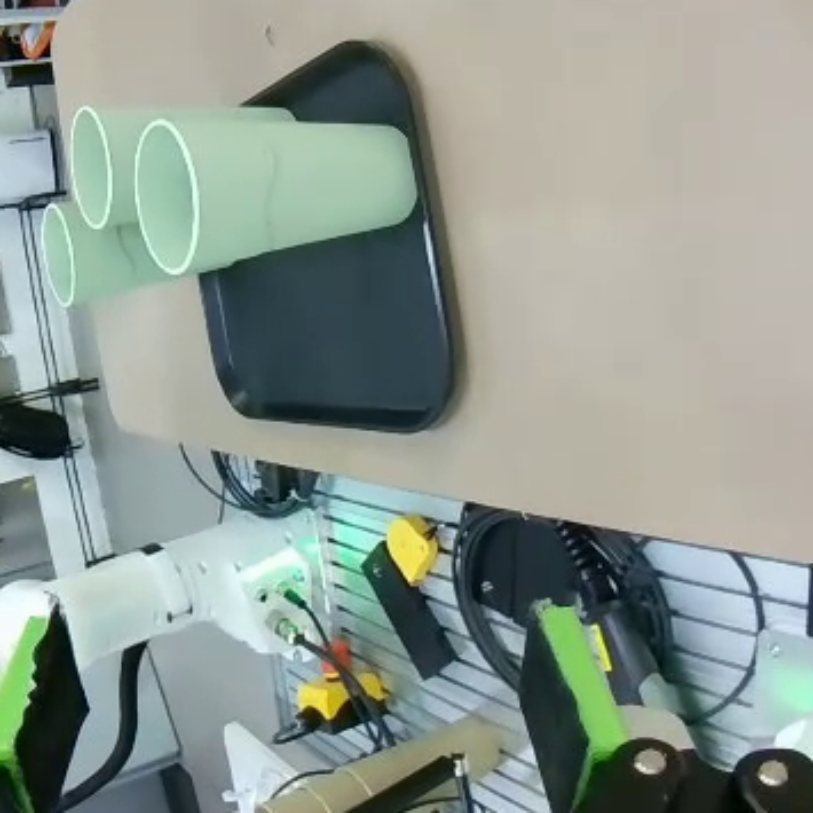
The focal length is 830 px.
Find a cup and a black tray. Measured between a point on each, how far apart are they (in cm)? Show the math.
Cup: pixel (230, 193), depth ≈ 42.7 cm
Black tray: pixel (328, 333), depth ≈ 62.5 cm
Offset in the image plane ≈ 8.4 cm
Depth offset = 62.5 - 42.7 = 19.8 cm
Total distance = sqrt(offset in the image plane^2 + depth offset^2) = sqrt(8.4^2 + 19.8^2) = 21.5 cm
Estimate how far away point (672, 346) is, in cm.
37.1
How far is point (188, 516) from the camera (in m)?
3.447
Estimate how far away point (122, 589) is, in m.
0.937
